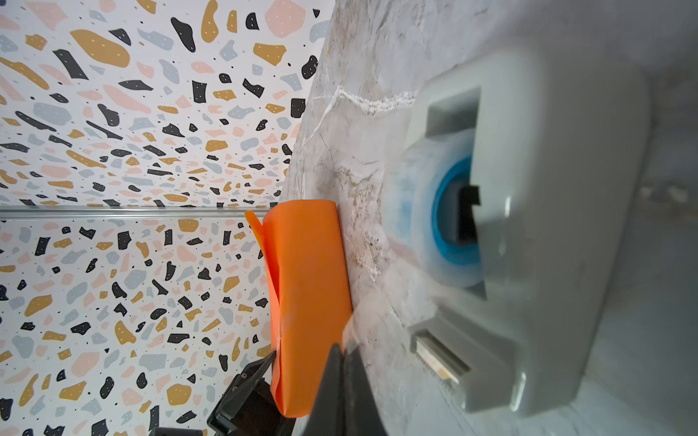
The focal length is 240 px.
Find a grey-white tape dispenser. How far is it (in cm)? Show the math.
Location: (548, 226)
Endpoints: (457, 383), (547, 52)
Apparent size = √((547 − 457)² + (383 − 52)²) = 343 px
True size ≈ 9.4 cm
Depth = focal length × true size / apparent size = 240 × 9.4 / 343 = 6.6 cm
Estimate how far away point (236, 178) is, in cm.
77.2
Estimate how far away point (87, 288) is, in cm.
74.1
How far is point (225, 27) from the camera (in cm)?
38.8
